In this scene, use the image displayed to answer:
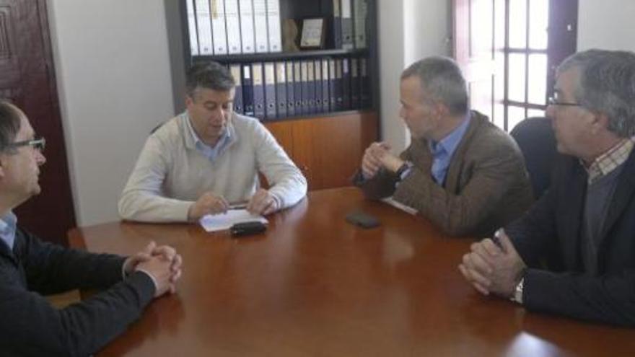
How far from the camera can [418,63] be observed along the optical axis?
205 cm

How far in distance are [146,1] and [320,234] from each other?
2.26 m

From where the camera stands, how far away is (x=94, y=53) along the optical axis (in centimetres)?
354

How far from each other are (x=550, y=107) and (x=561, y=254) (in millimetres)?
375

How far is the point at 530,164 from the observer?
86.3 inches

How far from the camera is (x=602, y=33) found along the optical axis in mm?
2586

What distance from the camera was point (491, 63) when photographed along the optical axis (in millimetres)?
3516

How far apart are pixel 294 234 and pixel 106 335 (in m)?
0.75

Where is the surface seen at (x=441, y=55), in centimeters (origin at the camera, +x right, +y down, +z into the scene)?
(70, -70, 369)

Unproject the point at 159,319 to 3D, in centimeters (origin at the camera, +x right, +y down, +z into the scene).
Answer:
(-33, 30, 138)

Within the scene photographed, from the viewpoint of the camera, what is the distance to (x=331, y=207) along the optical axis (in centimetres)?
219

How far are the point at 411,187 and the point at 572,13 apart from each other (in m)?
1.34

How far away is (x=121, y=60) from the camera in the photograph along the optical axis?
142 inches

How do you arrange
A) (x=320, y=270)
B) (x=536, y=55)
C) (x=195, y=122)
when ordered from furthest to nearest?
1. (x=536, y=55)
2. (x=195, y=122)
3. (x=320, y=270)

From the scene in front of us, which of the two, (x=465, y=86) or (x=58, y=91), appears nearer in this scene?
(x=465, y=86)

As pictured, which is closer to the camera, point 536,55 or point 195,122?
point 195,122

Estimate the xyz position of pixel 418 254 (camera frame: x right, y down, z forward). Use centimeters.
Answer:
(26, 20, 168)

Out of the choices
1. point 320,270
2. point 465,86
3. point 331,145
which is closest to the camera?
point 320,270

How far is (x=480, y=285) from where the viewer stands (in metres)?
1.41

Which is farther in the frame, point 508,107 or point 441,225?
point 508,107

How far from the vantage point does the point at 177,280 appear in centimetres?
157

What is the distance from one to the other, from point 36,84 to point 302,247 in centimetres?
245

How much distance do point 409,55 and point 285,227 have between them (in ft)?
6.27
